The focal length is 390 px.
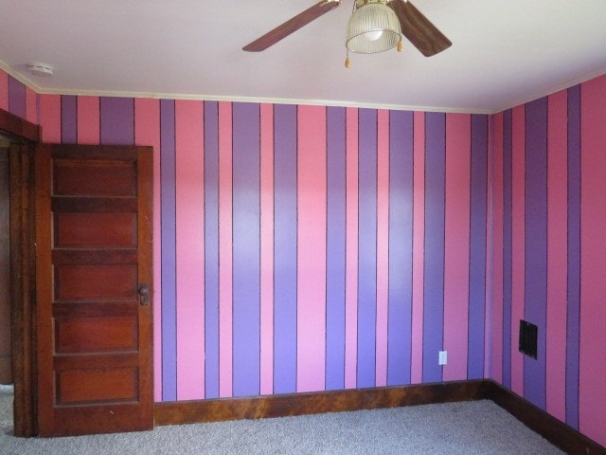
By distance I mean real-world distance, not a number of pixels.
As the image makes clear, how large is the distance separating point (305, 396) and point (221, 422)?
63 centimetres

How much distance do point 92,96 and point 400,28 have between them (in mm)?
2341

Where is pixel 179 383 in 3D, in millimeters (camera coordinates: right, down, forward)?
(-883, 1113, 2779)

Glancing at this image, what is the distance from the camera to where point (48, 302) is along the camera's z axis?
255 cm

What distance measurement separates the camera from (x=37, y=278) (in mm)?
2535

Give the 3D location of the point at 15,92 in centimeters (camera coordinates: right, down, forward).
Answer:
(-173, -81, 234)

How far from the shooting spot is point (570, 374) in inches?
96.9

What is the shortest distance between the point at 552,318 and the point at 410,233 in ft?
3.57

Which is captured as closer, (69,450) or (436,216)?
(69,450)

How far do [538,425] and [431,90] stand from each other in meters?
2.39

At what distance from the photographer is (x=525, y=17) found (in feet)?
5.41

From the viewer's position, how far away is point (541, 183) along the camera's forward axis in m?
2.67

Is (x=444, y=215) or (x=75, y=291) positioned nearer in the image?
(x=75, y=291)

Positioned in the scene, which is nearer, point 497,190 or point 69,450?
point 69,450

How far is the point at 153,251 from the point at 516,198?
8.77 ft

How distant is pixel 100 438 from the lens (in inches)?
101

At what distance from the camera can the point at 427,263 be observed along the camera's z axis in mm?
3064

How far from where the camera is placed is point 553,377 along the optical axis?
8.48ft

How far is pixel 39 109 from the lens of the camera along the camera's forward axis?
263 cm

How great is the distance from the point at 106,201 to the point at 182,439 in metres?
1.65

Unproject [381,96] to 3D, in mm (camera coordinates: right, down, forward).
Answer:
(553, -928, 2752)
